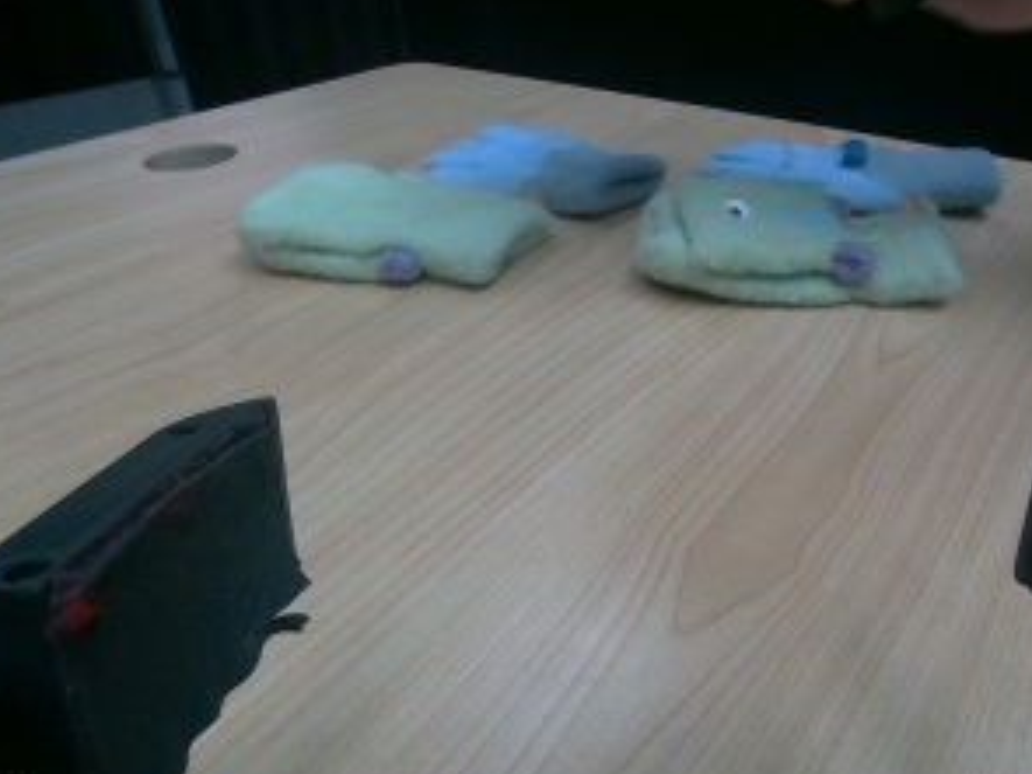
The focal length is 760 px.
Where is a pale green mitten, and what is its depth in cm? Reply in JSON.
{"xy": [351, 222], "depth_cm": 29.3}
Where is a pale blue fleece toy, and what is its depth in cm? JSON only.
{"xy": [869, 176], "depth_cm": 35.1}
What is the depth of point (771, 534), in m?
0.182
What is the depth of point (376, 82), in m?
0.572
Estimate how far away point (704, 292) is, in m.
0.283
